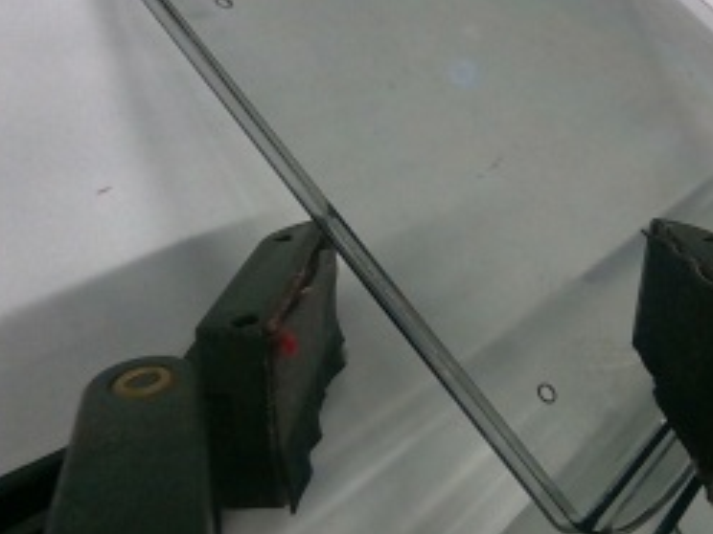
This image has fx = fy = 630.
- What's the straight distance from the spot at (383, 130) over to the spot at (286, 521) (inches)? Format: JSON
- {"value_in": 3.1}
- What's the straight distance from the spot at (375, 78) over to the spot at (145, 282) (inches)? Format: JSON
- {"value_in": 2.7}
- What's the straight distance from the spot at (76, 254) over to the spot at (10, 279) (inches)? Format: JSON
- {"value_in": 0.4}
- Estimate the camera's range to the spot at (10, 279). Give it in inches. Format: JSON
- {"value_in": 3.8}
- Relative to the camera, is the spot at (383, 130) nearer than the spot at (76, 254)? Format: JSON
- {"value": false}
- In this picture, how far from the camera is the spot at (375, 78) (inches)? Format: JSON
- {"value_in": 5.5}
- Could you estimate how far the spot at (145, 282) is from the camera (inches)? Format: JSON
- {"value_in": 4.1}
